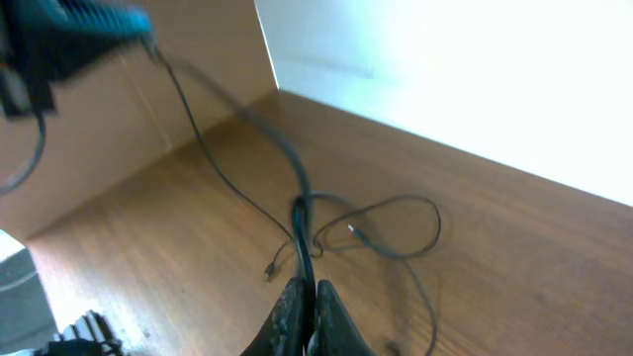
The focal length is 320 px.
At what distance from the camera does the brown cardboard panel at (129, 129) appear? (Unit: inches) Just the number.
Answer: 32.5
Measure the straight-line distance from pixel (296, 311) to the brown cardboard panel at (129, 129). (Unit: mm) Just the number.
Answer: 905
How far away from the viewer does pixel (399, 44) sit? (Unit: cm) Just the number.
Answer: 69.1
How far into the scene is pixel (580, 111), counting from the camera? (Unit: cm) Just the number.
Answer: 52.4
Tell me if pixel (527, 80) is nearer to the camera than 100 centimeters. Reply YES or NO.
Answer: YES
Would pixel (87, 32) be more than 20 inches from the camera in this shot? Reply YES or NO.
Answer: NO
